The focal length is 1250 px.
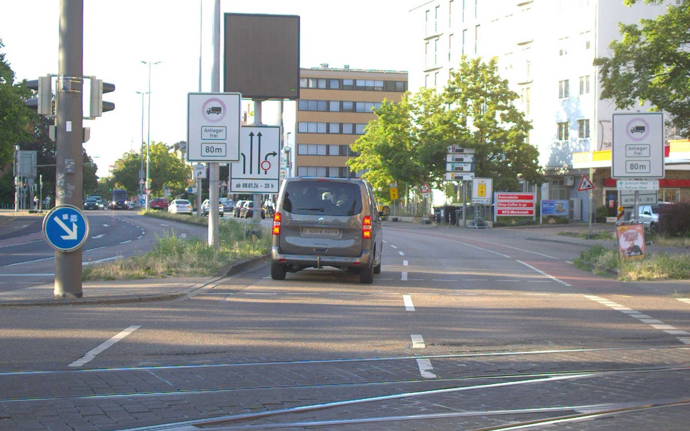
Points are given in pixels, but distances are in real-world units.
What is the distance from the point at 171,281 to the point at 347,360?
10.5 metres

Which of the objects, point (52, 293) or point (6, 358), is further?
point (52, 293)

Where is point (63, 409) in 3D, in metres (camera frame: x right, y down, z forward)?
(-2.07, 1.42, 9.20)

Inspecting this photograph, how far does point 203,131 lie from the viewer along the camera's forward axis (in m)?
28.9

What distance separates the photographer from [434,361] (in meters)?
12.6

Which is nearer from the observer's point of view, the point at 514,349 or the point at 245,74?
the point at 514,349

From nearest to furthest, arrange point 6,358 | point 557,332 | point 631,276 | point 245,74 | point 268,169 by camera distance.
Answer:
1. point 6,358
2. point 557,332
3. point 631,276
4. point 268,169
5. point 245,74

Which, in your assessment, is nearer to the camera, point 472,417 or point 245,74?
point 472,417

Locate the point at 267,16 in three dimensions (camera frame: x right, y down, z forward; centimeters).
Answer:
(-250, -635, 4030)

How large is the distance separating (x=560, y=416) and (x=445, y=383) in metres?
1.74

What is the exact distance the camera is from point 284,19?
4023cm

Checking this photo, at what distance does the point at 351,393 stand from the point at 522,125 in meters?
70.5

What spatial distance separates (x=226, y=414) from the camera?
919cm

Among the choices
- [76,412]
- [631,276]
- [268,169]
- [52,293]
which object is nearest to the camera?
[76,412]

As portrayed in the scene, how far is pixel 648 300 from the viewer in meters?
21.8

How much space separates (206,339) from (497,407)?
195 inches

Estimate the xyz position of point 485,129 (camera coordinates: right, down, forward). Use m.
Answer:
(8.96, -5.41, 79.50)

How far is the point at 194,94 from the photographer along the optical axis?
28.9 metres

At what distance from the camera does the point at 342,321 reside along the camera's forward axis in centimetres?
1594

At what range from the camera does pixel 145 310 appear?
16.8 meters

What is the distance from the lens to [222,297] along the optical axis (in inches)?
757

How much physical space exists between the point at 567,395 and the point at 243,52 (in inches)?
1212

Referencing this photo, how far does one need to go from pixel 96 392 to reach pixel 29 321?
560 centimetres
